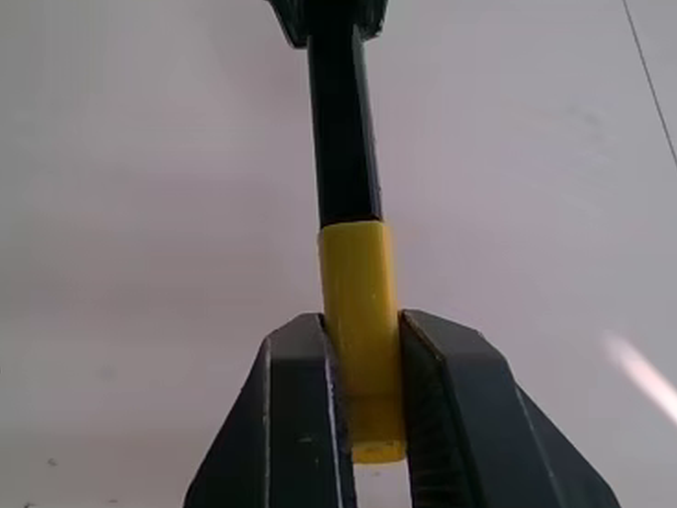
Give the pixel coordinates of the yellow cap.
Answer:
(359, 300)

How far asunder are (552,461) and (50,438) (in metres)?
0.114

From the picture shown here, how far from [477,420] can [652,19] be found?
0.380 metres

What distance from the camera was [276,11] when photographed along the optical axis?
116mm

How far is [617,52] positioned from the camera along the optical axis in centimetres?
36.6

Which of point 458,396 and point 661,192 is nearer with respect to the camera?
point 458,396

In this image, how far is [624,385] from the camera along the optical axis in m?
0.277

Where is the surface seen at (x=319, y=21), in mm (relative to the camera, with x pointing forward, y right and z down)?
(117, -3, -37)

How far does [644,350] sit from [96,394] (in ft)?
0.724

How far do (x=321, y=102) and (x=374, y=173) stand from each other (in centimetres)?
1.5

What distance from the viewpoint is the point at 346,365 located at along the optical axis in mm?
95

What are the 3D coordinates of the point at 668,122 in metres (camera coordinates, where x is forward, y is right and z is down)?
(0.364, 0.154, -0.061)

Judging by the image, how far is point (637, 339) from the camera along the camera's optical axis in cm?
29.3

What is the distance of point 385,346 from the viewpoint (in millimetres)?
96

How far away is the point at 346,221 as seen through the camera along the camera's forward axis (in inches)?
4.01

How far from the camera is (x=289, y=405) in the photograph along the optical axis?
7.1 cm
